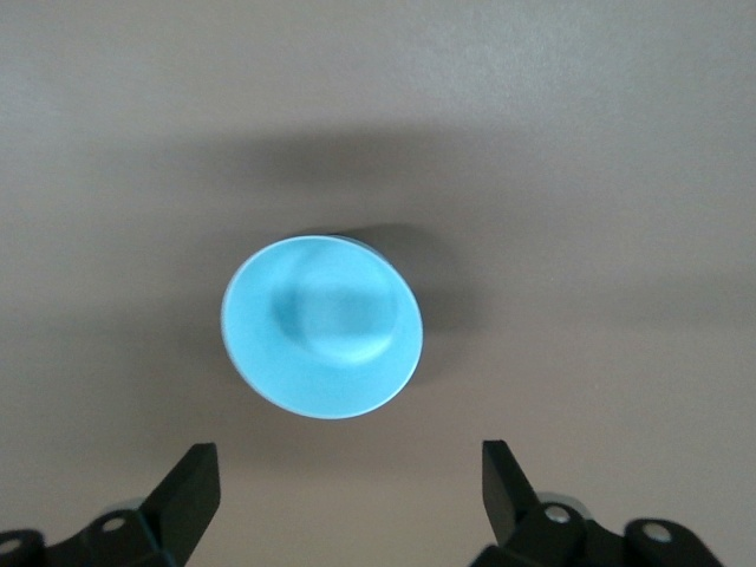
Measured sideways from the fingers, the position of the blue bowl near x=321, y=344 is 0.029 m to the left.
From the viewpoint of this photo, the blue bowl is 0.315 m away.
